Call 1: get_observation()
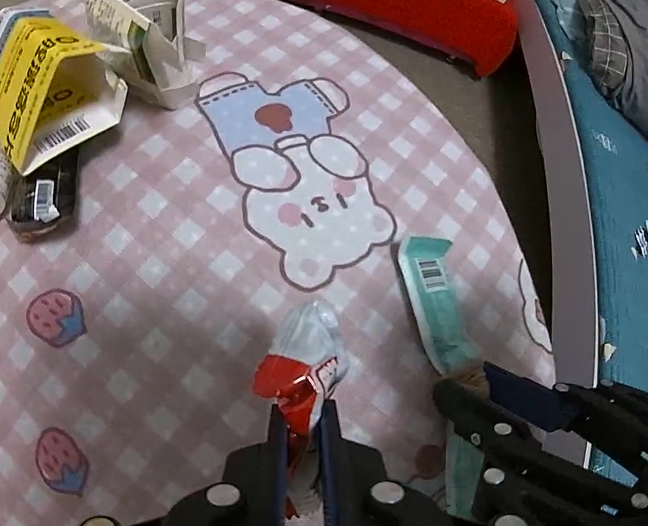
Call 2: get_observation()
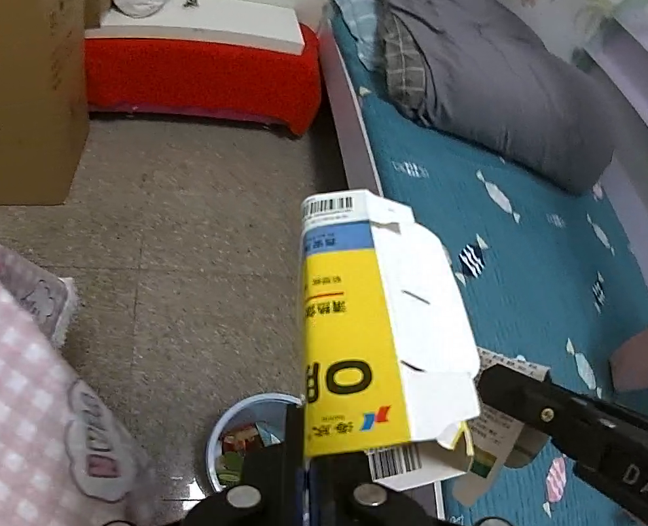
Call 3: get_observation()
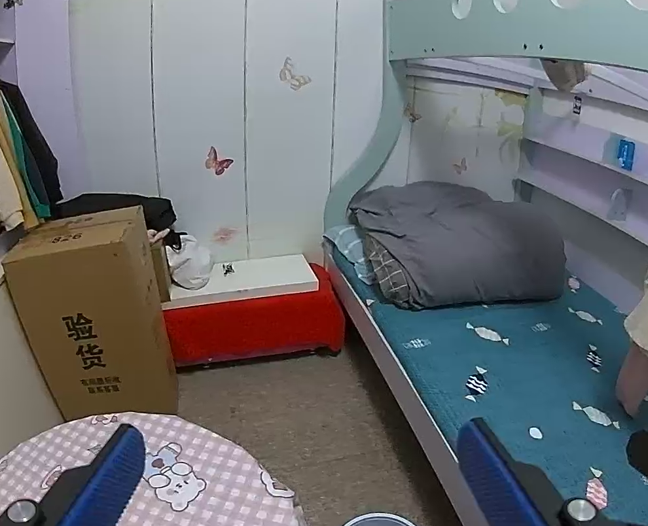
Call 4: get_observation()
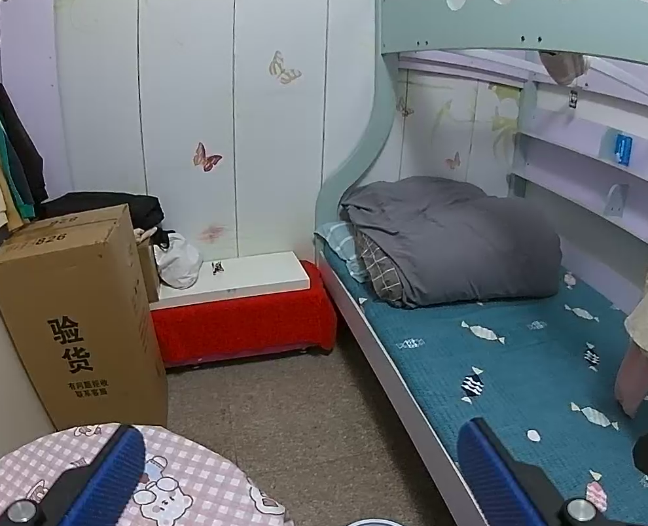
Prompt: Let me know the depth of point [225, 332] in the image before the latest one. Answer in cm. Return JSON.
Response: {"value_cm": 165.5}

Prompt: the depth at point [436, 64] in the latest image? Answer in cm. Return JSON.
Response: {"value_cm": 174.3}

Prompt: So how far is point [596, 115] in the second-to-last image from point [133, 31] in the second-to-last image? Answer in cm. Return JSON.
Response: {"value_cm": 211.6}

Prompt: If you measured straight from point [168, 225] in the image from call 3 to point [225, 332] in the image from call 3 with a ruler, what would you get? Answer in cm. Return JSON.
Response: {"value_cm": 52.1}

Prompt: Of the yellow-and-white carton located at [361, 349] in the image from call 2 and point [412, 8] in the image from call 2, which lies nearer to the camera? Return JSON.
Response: {"value": "yellow-and-white carton located at [361, 349] in the image from call 2"}

